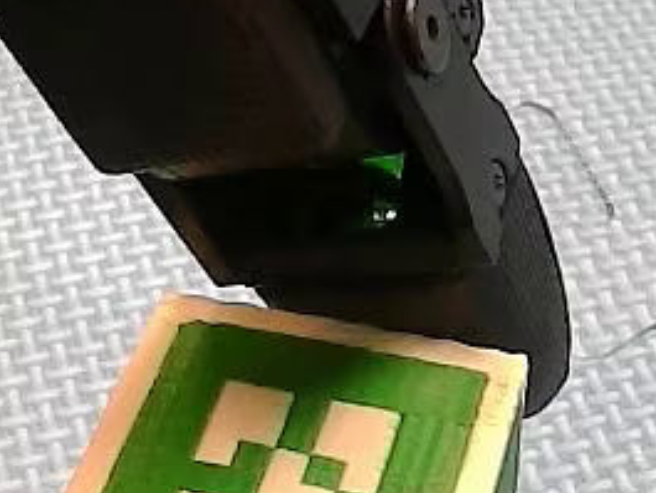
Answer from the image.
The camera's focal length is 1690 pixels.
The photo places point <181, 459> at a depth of 13.0 cm.
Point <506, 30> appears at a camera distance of 30.6 cm.
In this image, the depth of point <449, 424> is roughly 13.2 cm.
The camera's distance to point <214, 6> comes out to 11.1 cm.
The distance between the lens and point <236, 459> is 13.0 cm.
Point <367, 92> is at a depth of 12.3 cm.
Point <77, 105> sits 12.5 cm from the camera.
